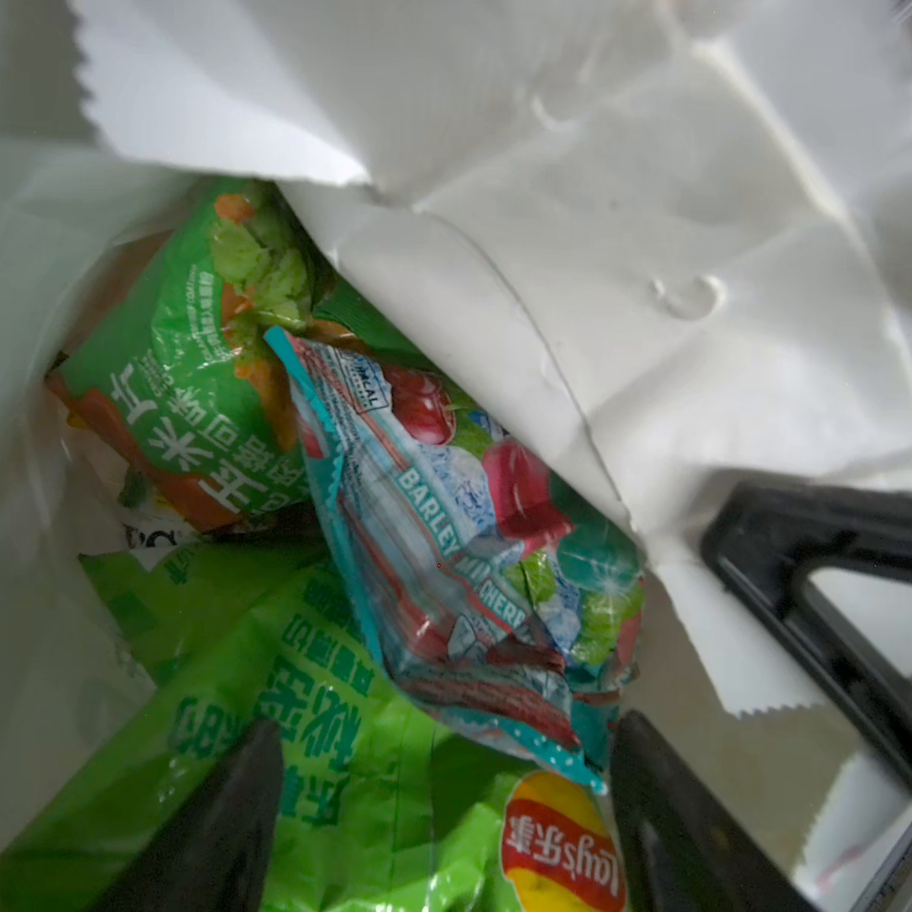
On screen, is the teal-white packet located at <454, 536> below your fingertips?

No

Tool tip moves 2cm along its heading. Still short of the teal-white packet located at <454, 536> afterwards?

Yes

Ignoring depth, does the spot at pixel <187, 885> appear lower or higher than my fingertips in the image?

Lower

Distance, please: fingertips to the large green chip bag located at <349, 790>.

Approx. 20mm

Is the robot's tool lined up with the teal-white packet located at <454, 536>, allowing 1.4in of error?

Yes

